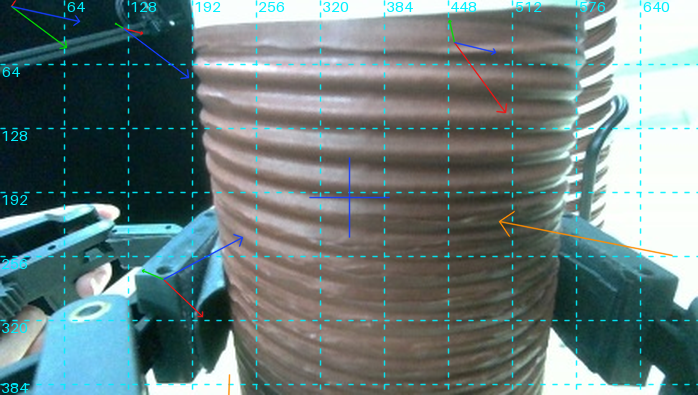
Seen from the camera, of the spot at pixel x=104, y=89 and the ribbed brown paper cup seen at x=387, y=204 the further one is the spot at pixel x=104, y=89.
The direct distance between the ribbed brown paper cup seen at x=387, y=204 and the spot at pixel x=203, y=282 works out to 44 mm.
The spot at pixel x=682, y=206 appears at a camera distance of 289 mm.
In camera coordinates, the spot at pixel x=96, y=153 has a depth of 1131 mm.
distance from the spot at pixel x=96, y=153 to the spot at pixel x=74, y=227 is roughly 1149 mm
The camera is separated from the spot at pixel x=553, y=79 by 52 mm.
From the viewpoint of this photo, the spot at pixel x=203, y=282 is 72 mm away.
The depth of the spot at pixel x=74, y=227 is 197 mm.
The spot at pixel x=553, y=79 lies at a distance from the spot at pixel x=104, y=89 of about 1385 mm.
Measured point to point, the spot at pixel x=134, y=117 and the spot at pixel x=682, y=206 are 1380 mm apart.
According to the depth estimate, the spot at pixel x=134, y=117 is 1204 mm from the camera.
